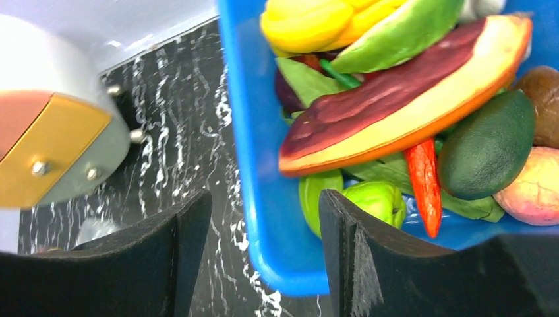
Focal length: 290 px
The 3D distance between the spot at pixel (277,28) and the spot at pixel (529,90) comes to 24 cm.
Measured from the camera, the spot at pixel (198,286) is 43 cm away.
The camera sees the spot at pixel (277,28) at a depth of 31 cm.
